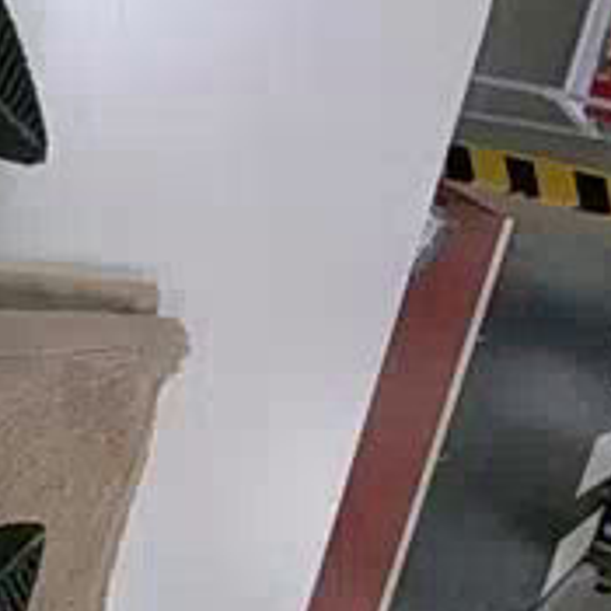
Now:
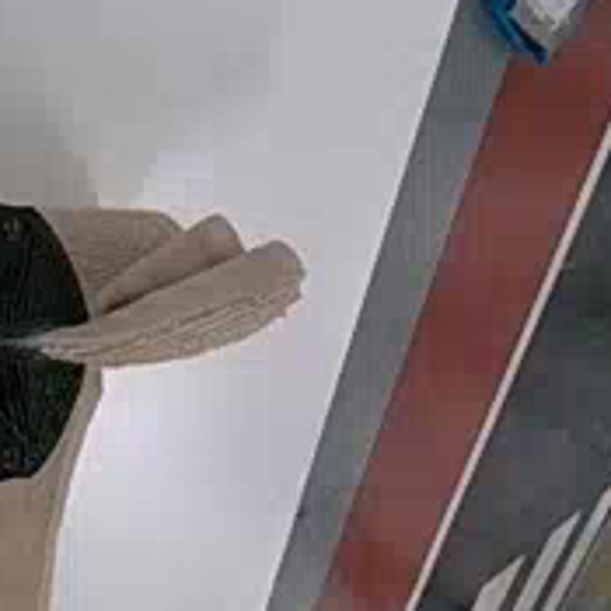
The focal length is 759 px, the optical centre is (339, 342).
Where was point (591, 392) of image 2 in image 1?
[474, 577]
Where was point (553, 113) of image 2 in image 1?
[421, 320]
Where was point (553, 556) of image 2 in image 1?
out of view
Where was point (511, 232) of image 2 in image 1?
[390, 431]
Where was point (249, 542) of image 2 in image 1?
out of view
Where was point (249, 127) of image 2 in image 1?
[225, 481]
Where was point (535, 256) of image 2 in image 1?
[413, 451]
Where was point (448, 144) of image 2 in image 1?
hidden
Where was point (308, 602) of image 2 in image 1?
out of view
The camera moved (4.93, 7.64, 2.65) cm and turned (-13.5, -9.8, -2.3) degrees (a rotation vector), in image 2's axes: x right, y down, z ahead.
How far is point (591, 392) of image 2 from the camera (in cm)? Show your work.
In image 1: (474, 577)
Lens distortion: small
Corrected for the turn = (474, 577) rotated by (13.5, 9.8, 2.3) degrees = (598, 405)
Shift in y = 405 - 392 = 13 px
Pixels from centre = 405 - 342 = 63 px
Depth = (focal length * move down - pixels from centre * move ahead) / shift = (759 * 7.64 - 63 * 2.65) / 13 = (5798.76 - 166.95) / 13 = 5631.81 / 13 = 433.2 cm
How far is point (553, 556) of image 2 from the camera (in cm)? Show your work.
In image 1: out of view, so can't triangulate
Estimated depth: about 555.5 cm
